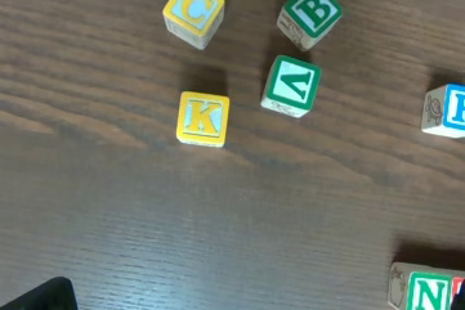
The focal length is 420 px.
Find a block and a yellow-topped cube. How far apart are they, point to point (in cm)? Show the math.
Block: pixel (195, 8), depth ≈ 26.3 cm
Yellow-topped cube: pixel (202, 108), depth ≈ 26.0 cm
Offset across the image ≈ 6.4 cm
Depth offset = 26.3 - 26.0 = 0.3 cm
Straight-line distance = sqrt(offset across the image^2 + depth offset^2) = sqrt(6.4^2 + 0.3^2) = 6.4 cm
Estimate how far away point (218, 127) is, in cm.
26.0
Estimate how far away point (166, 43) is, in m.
0.29
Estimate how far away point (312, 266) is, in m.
0.29
